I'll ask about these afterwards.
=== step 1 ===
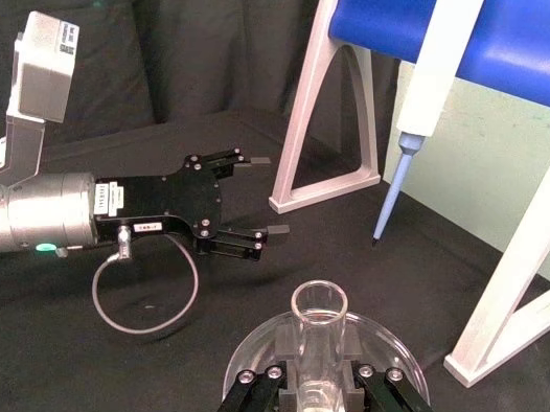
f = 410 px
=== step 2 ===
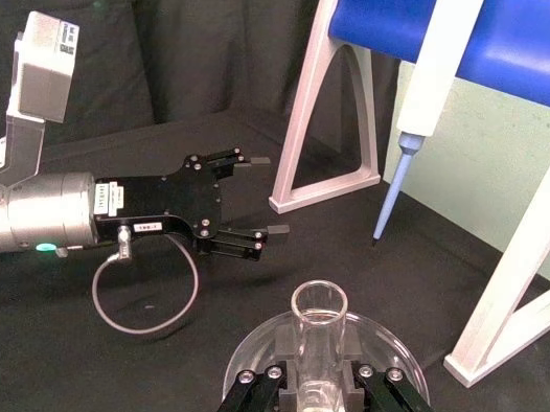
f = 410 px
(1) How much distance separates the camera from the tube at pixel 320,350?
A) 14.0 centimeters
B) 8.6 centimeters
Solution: A
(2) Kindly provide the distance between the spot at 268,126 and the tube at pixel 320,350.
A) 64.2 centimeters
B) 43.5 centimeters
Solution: A
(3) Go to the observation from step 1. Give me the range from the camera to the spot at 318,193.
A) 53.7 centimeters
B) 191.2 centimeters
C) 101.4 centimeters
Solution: A
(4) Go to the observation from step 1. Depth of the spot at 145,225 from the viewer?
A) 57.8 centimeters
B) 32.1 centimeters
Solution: B
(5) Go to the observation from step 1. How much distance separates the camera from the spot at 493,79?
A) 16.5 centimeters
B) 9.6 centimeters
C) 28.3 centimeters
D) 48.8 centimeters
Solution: C
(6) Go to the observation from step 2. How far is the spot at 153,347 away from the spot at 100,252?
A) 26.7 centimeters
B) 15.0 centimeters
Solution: B
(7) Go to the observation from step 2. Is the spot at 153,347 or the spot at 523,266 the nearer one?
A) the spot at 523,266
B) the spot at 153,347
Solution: A
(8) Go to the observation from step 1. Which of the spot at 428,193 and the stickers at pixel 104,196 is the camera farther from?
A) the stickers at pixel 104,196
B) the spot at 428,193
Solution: B
